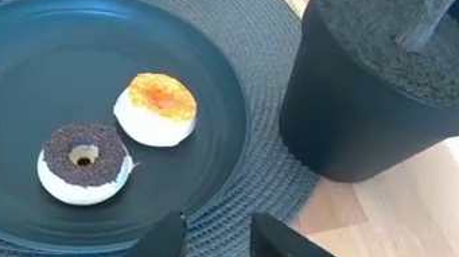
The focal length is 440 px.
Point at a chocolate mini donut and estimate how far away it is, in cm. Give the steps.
Pixel: (86, 162)
Edges: (38, 164), (131, 164)
Size in pixels = 131 − 38 = 93 px
Real size ≈ 5.0 cm
Distance from the camera = focal length × real size ÷ size in pixels = 440 × 5.0 ÷ 93 = 23.7 cm
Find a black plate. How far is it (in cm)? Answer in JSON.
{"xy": [28, 73], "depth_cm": 28.6}
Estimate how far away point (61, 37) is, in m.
0.30
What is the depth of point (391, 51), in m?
0.24
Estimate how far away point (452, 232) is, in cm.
28.2
